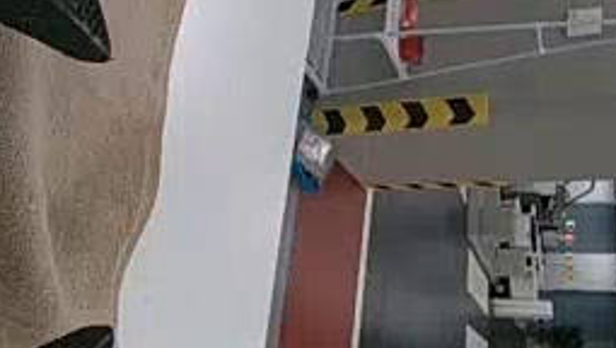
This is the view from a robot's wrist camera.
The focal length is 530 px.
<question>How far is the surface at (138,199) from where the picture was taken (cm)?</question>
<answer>32 centimeters</answer>
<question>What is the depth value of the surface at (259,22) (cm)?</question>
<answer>49 centimeters</answer>
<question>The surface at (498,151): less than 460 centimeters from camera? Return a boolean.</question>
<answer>true</answer>
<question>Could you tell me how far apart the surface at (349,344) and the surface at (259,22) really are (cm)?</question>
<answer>257 centimeters</answer>
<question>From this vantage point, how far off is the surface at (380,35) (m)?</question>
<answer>1.98 meters</answer>
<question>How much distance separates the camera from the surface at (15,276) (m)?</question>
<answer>0.25 meters</answer>
